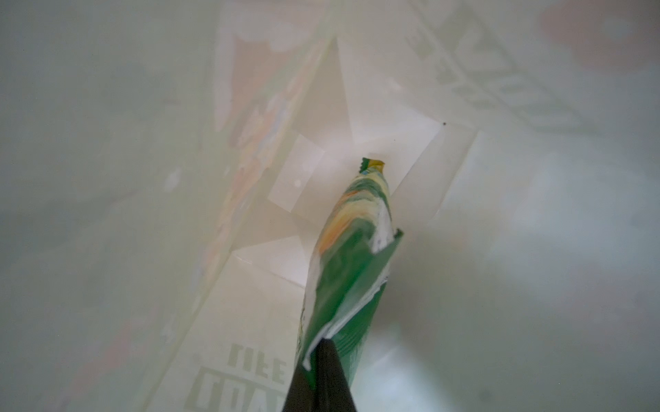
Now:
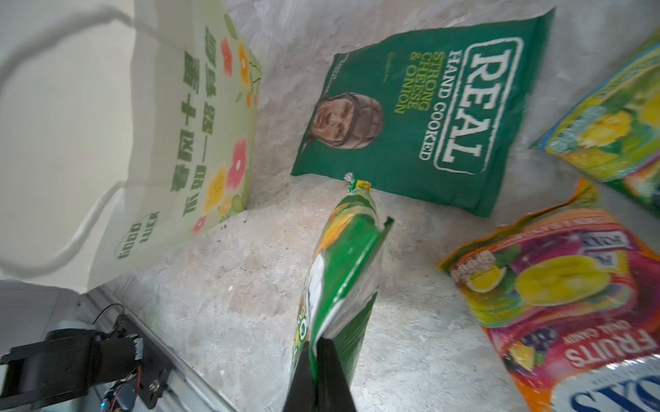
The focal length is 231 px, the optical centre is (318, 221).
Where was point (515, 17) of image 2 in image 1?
out of view
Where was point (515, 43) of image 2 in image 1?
out of view
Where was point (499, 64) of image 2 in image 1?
out of view
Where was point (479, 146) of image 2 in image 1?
out of view
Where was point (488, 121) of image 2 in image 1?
out of view
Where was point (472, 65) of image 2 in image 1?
out of view
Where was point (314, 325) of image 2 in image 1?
moved
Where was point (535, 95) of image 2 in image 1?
out of view
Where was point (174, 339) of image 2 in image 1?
out of view
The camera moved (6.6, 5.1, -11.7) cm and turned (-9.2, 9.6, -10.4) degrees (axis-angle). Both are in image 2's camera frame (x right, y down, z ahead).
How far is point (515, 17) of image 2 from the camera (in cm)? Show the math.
Match in image 1: out of view, so can't triangulate
Depth by eye ≈ 26.9 cm
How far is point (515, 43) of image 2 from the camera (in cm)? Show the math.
Match in image 1: out of view, so can't triangulate
Depth by eye ≈ 23.9 cm
